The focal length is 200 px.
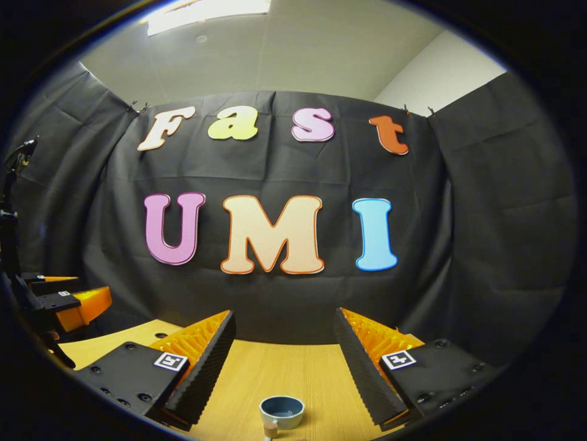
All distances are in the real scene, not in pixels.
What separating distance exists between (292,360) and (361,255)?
48.3 centimetres

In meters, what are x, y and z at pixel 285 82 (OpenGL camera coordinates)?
(-0.085, 1.978, -1.886)

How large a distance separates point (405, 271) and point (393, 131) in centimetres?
78.2

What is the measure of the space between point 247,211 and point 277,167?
228 millimetres

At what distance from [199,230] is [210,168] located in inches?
10.92

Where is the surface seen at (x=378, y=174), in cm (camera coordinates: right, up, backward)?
(36.1, 21.9, -75.3)

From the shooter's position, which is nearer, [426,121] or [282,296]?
[282,296]

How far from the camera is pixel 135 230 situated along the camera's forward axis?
0.578 m

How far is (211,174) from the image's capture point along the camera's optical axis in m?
0.686

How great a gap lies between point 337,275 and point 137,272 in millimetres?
778

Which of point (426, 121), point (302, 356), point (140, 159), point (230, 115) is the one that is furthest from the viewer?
point (426, 121)

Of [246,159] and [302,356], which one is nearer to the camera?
[302,356]

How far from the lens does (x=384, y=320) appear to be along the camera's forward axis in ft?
2.032

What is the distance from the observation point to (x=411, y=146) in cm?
81.7

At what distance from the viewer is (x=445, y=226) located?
68.6cm

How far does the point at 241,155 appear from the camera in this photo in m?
0.725

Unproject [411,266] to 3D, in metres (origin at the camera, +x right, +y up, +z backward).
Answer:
(0.465, -0.202, -0.652)

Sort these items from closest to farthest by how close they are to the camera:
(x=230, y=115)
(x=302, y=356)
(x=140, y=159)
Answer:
1. (x=302, y=356)
2. (x=140, y=159)
3. (x=230, y=115)

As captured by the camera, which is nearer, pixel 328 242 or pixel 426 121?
pixel 328 242

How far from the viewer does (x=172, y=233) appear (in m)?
0.632

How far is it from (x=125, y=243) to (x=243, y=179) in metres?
0.564

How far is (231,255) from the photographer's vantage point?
2.085ft

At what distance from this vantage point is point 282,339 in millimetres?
605
